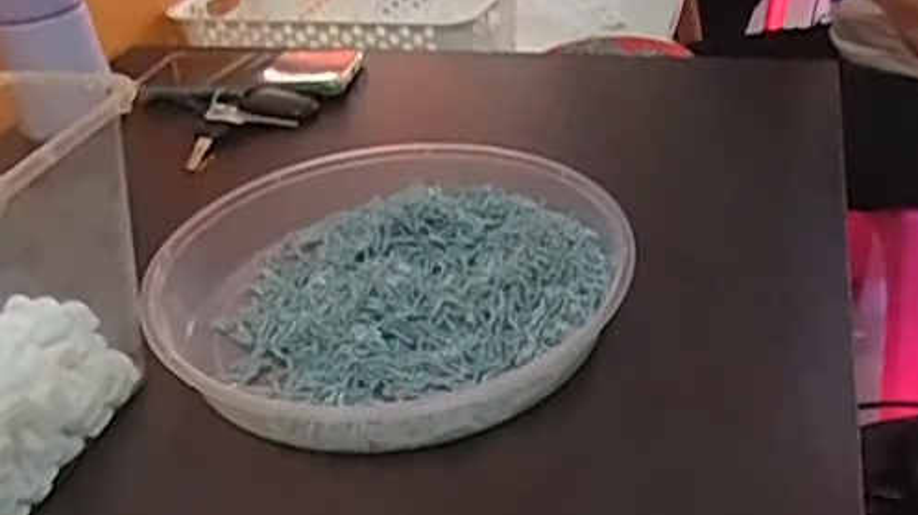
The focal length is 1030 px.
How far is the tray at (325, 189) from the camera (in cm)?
52.5
